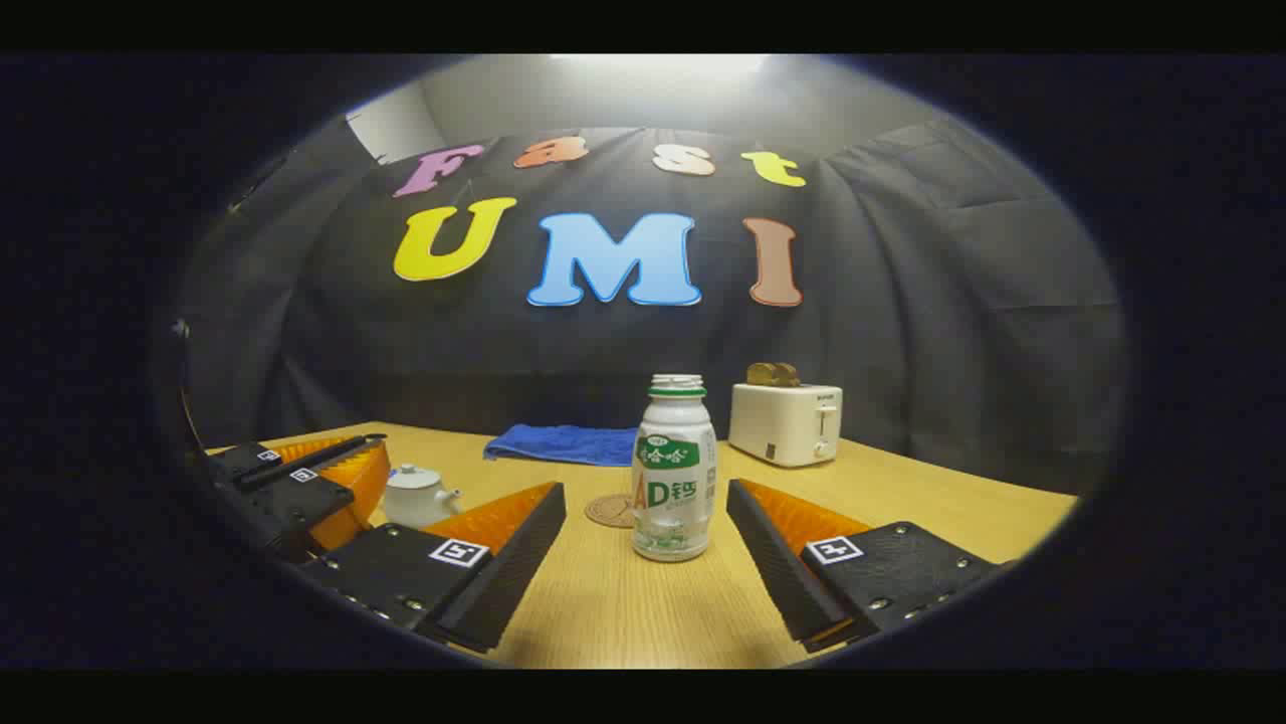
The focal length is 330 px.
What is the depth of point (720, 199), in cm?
66.5
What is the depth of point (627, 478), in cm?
44.9
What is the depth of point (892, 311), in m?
0.683
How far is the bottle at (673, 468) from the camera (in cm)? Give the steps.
True span ≈ 6.0 cm
Edge pixels: (632, 468), (715, 468)
Span in pixels = 715 - 632 = 83 px
Distance = focal length · true span / span in pixels = 330 · 6.0 / 83 = 23.9 cm
